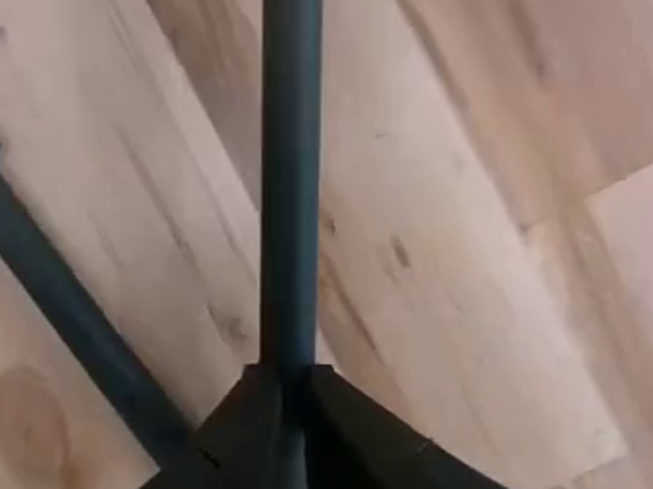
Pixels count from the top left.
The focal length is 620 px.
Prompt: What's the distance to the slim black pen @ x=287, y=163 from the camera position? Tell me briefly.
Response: The slim black pen @ x=287, y=163 sits about 0.11 m away.

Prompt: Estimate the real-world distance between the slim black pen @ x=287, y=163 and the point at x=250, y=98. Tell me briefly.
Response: 0.03 m or so.

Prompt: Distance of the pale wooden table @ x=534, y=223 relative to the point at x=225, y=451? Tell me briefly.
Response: Estimated: 0.08 m.

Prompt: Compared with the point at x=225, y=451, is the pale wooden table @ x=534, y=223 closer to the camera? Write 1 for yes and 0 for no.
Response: 0

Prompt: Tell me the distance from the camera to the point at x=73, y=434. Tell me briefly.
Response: Estimated at 0.12 m.

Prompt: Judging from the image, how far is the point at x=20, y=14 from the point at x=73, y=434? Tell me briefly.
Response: About 0.09 m, straight-line.

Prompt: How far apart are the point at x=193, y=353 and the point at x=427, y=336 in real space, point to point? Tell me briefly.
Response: 0.05 m

